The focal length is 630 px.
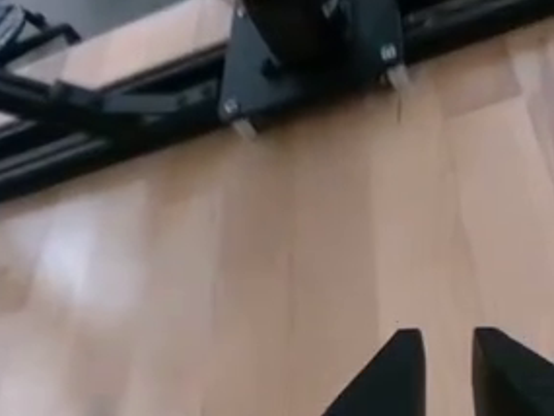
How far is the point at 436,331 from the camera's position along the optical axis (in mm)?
278

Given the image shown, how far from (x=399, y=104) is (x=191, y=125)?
6.08 inches

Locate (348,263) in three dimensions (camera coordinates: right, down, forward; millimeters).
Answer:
(39, 29, 330)

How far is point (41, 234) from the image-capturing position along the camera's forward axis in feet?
1.599

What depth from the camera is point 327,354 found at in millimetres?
300

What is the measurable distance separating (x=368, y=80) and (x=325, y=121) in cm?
4.0

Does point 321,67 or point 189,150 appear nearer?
point 321,67

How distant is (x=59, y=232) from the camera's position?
1.571ft

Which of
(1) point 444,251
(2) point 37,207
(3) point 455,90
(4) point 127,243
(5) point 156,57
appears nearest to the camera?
(1) point 444,251

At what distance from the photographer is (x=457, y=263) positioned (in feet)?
0.969

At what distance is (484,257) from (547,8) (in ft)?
0.598

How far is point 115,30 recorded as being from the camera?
0.675 m

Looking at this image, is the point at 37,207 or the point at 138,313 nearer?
the point at 138,313

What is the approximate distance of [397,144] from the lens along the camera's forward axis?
369 mm

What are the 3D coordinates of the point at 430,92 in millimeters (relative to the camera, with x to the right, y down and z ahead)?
(96, -72, 385)

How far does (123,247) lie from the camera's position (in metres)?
0.431

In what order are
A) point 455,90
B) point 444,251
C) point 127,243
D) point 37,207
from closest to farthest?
1. point 444,251
2. point 455,90
3. point 127,243
4. point 37,207

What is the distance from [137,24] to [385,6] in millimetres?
324

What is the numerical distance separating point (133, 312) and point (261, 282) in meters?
0.086

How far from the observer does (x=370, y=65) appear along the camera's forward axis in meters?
0.389

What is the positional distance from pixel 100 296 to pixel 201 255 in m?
0.072

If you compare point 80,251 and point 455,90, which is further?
point 80,251

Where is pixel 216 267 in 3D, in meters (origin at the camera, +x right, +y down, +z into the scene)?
(-0.033, 0.035, 0.377)
